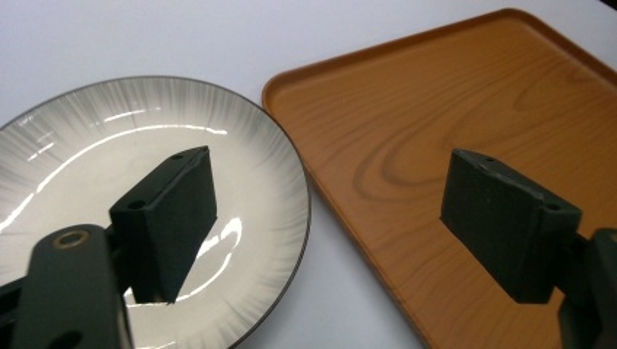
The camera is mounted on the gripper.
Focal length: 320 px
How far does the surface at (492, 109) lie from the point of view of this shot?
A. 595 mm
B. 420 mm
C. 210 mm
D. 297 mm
D.

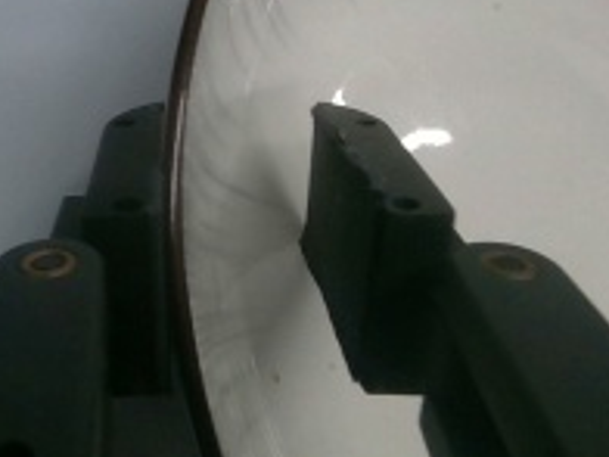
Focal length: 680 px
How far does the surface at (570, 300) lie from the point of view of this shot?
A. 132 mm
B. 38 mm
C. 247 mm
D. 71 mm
D.

